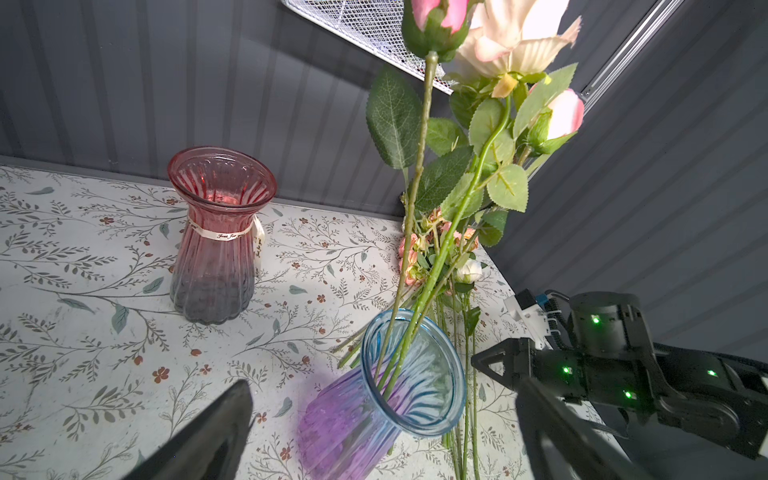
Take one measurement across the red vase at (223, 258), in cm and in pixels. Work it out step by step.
Actual size: about 21.7 cm
Edge pixels: (221, 148), (225, 320)
Apparent size = sqrt((225 - 221)^2 + (320 - 148)^2) = 172 px
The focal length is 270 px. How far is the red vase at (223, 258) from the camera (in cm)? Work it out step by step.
Distance from the camera = focal length * actual size / apparent size = 270 * 21.7 / 172 = 34.1 cm
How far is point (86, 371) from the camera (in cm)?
29.7
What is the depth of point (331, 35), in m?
0.47
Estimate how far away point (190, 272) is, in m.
0.32
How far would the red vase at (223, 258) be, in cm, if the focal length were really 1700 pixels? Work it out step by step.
Distance from the camera = focal length * actual size / apparent size = 1700 * 21.7 / 172 = 214.5 cm
